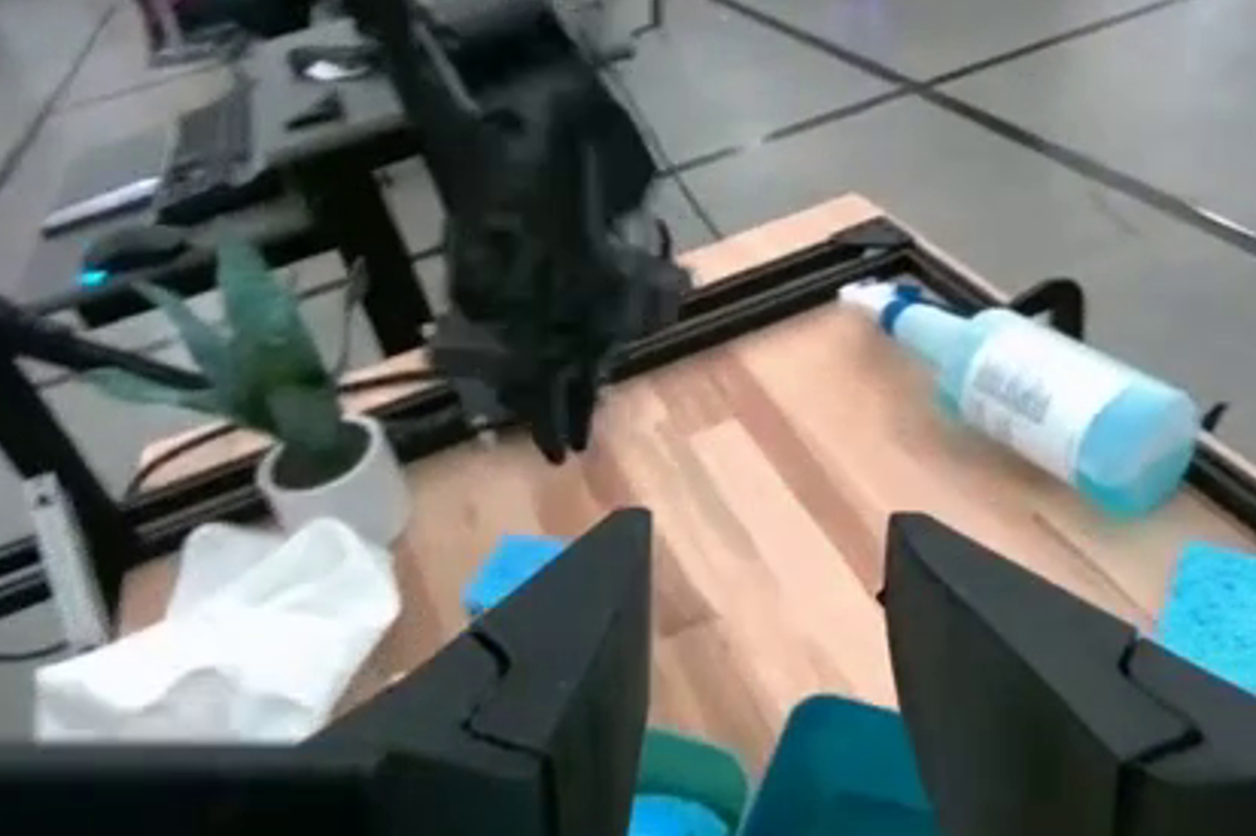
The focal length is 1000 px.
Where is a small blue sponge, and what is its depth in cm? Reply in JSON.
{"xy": [1230, 621], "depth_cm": 54.6}
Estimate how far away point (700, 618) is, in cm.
64.3
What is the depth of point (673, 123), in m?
3.738
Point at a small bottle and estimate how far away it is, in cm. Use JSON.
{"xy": [1099, 424], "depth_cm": 61.1}
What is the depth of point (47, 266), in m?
1.186
